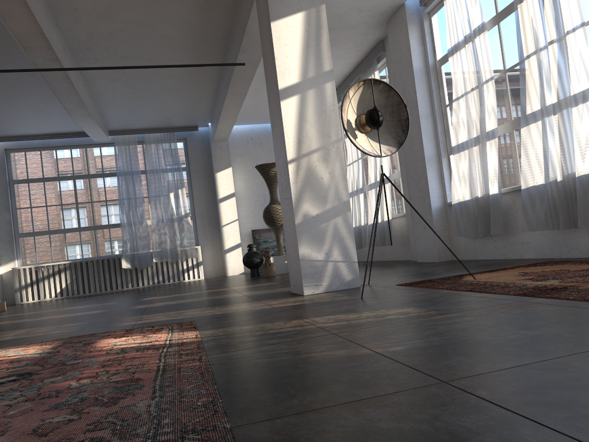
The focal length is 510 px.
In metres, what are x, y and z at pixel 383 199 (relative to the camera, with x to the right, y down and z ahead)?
(1.27, -0.61, 9.52)

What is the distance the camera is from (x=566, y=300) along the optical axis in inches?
106

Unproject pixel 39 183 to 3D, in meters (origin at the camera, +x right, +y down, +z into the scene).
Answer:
(-6.75, -1.19, 12.45)

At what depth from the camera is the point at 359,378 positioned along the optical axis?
5.43ft

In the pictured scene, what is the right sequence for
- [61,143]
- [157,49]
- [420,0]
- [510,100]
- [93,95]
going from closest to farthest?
[510,100] < [420,0] < [157,49] < [93,95] < [61,143]

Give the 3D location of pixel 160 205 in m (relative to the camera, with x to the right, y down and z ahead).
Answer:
(-3.94, -0.67, 12.90)

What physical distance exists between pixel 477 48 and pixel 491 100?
78 cm

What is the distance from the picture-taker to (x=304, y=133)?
16.5 ft

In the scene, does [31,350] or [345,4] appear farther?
[345,4]

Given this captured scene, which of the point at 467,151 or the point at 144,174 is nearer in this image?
the point at 467,151

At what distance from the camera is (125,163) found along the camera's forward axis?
12797mm

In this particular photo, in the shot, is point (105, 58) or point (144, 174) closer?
point (105, 58)

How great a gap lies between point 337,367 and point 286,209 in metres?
3.48

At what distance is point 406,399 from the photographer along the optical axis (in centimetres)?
139

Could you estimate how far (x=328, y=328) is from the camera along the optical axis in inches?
109

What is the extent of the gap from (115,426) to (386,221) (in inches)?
325

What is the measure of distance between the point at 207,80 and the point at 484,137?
5780 millimetres

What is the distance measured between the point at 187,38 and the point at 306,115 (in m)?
4.04

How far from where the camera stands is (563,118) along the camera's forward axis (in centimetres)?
512

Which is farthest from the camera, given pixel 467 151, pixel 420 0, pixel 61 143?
pixel 61 143

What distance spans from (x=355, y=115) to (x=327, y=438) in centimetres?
392

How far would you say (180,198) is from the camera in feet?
42.8

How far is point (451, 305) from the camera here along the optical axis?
3.04m
